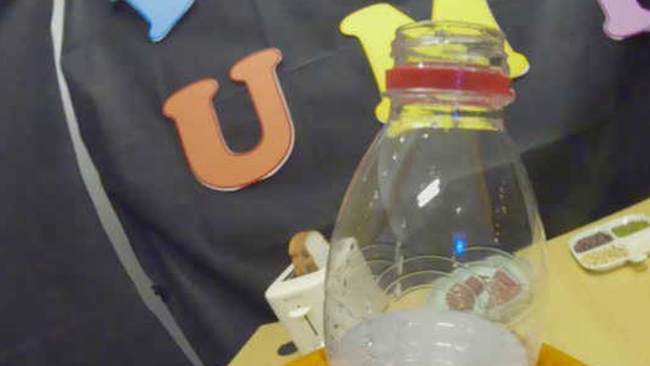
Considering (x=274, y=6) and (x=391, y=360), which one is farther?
(x=274, y=6)

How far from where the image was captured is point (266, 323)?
92.9cm

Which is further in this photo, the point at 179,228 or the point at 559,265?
the point at 179,228

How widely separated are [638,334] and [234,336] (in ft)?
2.958

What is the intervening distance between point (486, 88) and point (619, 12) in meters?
0.971

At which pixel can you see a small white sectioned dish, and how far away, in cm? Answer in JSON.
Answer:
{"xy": [618, 239], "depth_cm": 53.5}

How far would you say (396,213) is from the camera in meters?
0.086

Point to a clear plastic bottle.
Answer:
(431, 224)

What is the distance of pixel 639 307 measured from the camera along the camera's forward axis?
355 mm

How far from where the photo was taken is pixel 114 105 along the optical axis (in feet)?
3.179

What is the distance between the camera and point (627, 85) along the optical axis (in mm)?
695

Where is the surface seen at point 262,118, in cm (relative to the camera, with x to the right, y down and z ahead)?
(-14.4, -16.4, 89.4)

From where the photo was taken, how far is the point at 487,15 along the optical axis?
776 millimetres

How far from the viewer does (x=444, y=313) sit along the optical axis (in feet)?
0.265

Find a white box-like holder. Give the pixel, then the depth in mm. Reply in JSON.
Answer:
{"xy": [298, 301], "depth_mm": 555}

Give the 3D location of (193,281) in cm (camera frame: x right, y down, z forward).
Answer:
(-34.5, 27.6, 96.8)

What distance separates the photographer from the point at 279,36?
88.6 centimetres

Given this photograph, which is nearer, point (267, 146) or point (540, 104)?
point (540, 104)

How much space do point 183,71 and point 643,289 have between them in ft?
3.485

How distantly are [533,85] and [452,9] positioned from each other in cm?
26.9
